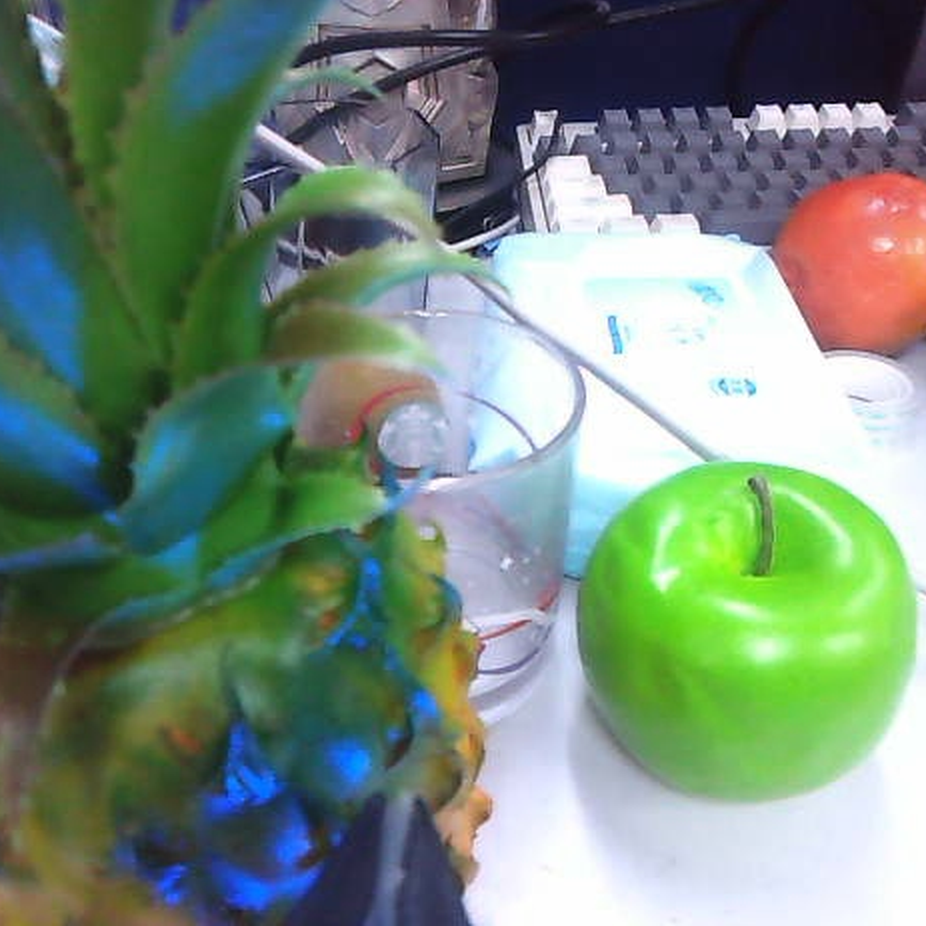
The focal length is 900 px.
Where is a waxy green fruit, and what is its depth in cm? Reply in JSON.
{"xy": [745, 685], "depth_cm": 19.0}
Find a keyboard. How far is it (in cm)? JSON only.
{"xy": [689, 167], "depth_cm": 46.1}
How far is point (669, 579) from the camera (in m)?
0.203
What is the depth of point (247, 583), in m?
0.120
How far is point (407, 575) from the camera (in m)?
0.137
